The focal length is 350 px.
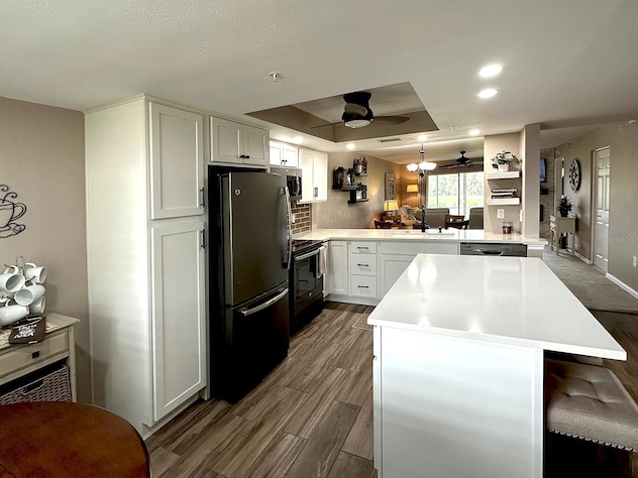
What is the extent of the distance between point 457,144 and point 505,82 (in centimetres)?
419

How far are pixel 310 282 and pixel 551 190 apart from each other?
25.9 feet

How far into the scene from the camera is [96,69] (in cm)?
170

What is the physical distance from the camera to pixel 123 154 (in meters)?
2.19

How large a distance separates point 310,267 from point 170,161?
209 cm

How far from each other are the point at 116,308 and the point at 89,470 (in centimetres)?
169

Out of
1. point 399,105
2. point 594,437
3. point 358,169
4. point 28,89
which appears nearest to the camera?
point 594,437

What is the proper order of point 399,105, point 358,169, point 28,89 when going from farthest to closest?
point 358,169 > point 399,105 > point 28,89

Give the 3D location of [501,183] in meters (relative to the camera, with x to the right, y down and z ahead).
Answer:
(2.25, -0.69, 4.35)

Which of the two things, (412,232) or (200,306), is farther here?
(412,232)

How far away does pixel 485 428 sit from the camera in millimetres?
1318

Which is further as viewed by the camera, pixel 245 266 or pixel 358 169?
pixel 358 169

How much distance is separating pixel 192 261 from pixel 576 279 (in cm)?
580

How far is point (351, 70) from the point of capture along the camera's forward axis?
186 centimetres

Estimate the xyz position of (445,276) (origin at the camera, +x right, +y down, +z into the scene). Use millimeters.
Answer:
(792, 236, 2199)

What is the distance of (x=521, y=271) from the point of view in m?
2.33

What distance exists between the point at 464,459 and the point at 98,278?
2.38 metres

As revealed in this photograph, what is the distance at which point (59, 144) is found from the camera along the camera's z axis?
89.0 inches

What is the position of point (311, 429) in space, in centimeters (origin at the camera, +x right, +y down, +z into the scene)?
(-5, 118, 218)

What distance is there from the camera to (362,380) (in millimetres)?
2727

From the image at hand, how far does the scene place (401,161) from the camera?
9.59m

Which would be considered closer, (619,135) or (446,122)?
(446,122)

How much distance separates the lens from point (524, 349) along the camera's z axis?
1.25 meters
